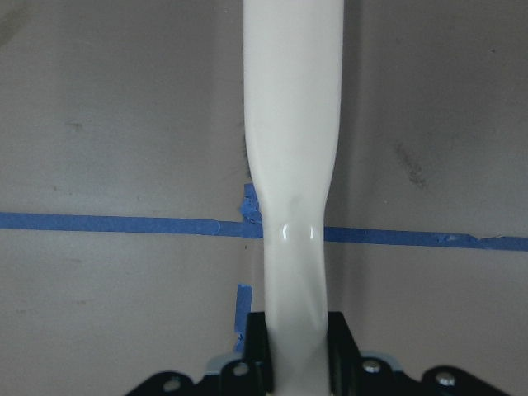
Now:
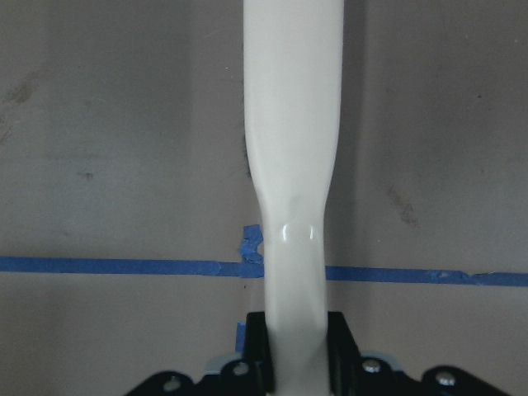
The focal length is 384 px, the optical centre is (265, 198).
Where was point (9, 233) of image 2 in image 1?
out of view
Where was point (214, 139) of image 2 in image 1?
[213, 89]
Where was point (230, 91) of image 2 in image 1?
[231, 36]
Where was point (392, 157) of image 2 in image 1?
[402, 113]
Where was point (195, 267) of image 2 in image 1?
[192, 226]
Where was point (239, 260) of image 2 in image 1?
[240, 219]
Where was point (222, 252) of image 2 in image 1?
[221, 210]
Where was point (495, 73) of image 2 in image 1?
[515, 23]
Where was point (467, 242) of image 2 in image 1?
[476, 205]
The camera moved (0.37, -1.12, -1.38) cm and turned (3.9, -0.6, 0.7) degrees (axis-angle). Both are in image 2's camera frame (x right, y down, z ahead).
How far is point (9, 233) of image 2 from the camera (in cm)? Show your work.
Same point in image 1: out of view, so can't triangulate
Depth ≈ 24.4 cm
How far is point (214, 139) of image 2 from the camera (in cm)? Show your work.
Same point in image 1: (213, 89)
Lens distortion: small
With the camera's turn undone = (213, 89) rotated by (-3.9, 0.6, -0.7) degrees = (217, 117)
Shift in y = 117 − 139 = -22 px
Pixels from centre = 117 − 198 = -81 px
Depth = (focal length × move down − pixels from centre × move ahead) ÷ shift = (384 × (-1.12) − (-81) × (-1.38)) ÷ (-22) = (-430.08 − 111.78) ÷ (-22) = -541.86 ÷ (-22) = 24.6 cm
